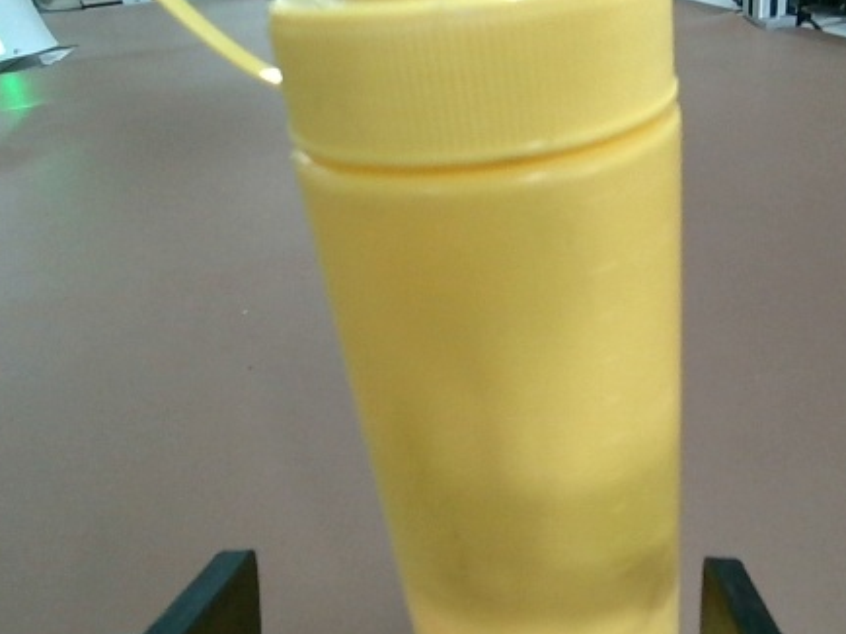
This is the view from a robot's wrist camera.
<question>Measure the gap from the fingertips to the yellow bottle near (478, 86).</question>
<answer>11.2 cm.</answer>
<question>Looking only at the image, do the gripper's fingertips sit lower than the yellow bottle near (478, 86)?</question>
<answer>Yes.</answer>
